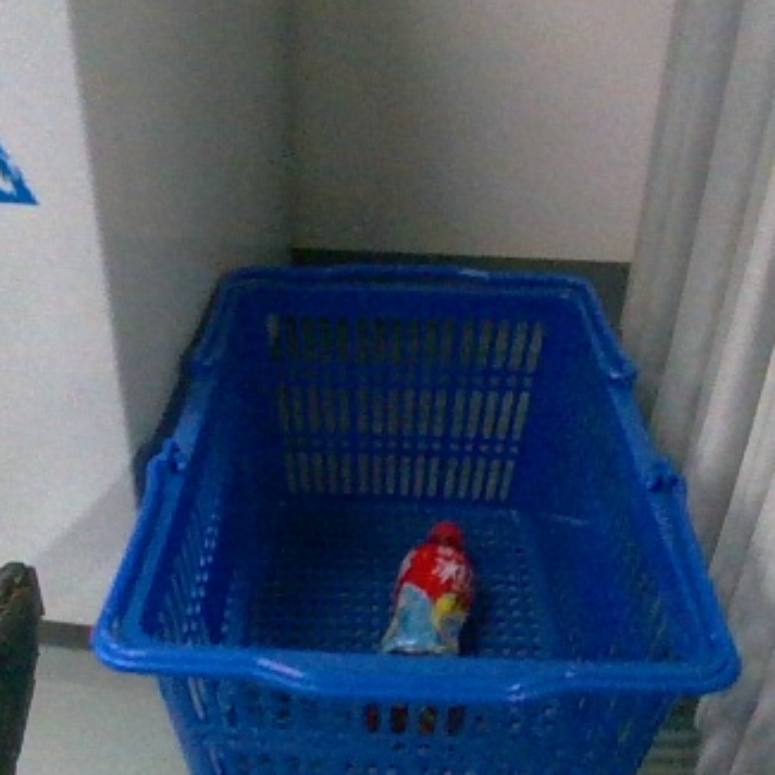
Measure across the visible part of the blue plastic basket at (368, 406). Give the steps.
Real size ~ 32.9 cm
Opposite edges: (129, 550), (706, 582)
Size in pixels = sqrt((706 - 129)**2 + (582 - 550)**2) = 578 px
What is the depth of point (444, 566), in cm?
80.9
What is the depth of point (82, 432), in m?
0.615
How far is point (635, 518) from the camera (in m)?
0.622
